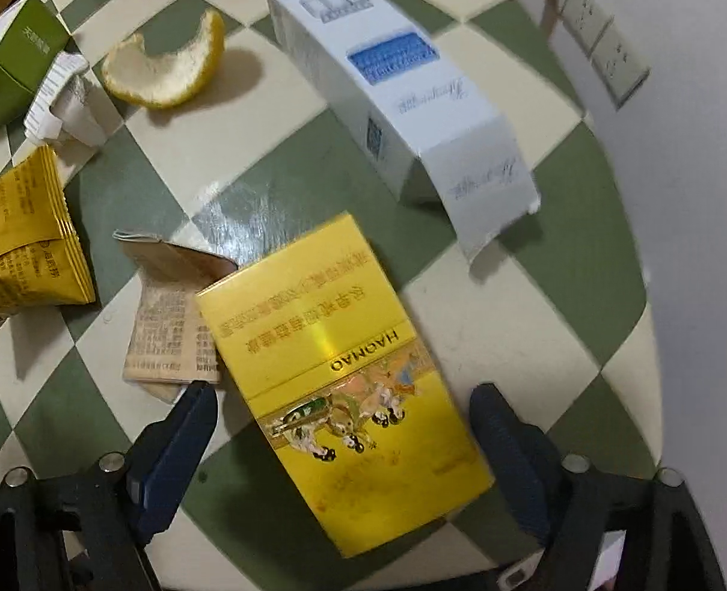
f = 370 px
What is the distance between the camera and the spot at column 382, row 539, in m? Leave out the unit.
0.100
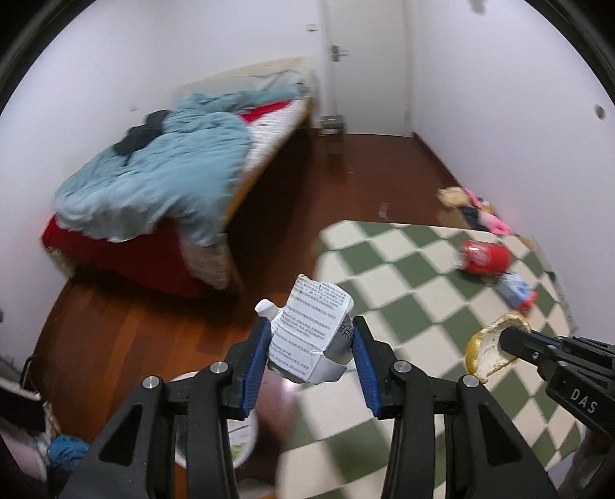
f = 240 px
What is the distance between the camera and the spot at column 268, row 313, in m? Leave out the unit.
0.145
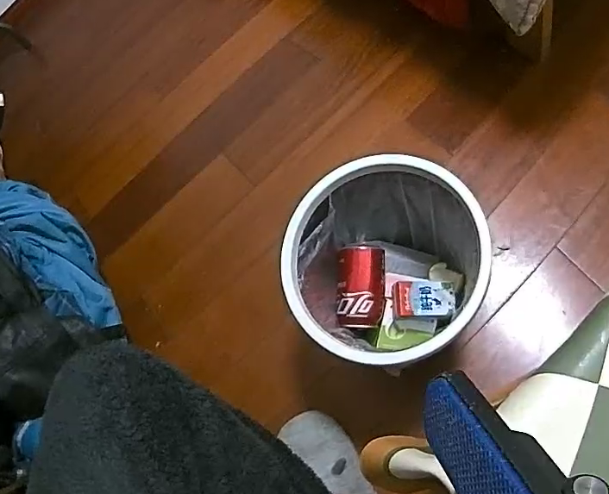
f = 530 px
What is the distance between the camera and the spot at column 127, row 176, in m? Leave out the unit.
1.112
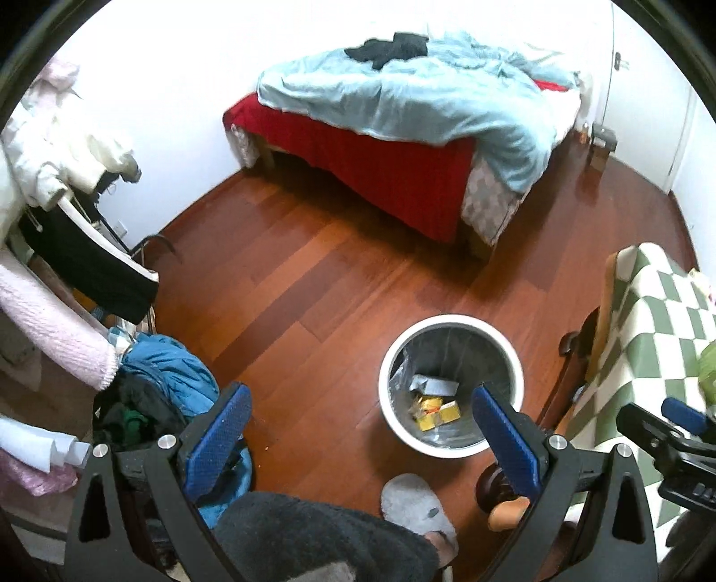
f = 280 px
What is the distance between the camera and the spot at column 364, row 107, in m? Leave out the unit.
0.652
